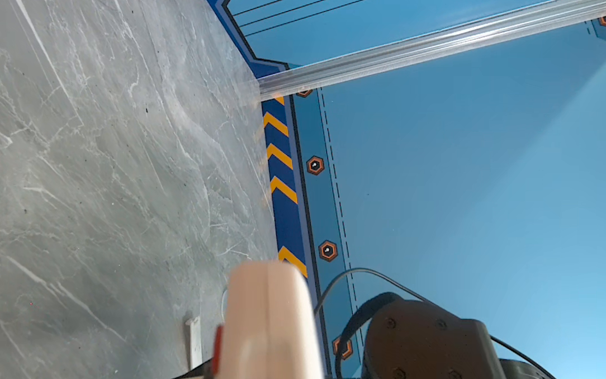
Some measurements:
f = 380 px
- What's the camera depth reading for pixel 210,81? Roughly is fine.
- 23 in
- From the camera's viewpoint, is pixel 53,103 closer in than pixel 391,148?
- Yes
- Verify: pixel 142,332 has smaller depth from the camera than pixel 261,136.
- Yes
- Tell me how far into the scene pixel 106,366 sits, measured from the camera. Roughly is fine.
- 11 in
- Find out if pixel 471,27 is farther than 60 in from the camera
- No
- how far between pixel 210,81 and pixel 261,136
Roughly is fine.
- 12 in
